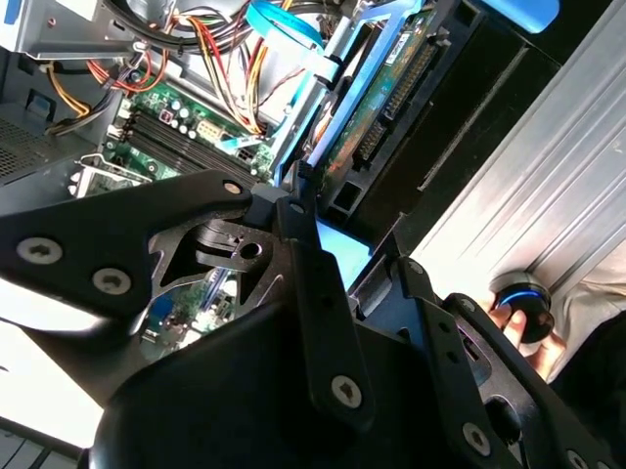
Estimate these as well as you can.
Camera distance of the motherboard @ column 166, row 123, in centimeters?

35.8 centimeters

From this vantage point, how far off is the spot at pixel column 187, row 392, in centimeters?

6.0 centimeters

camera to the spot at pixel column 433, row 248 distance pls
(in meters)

0.429 meters

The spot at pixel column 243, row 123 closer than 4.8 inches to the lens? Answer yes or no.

no

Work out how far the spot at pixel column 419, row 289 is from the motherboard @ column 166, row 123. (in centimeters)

31.8 centimeters

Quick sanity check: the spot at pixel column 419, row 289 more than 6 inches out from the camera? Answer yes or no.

no

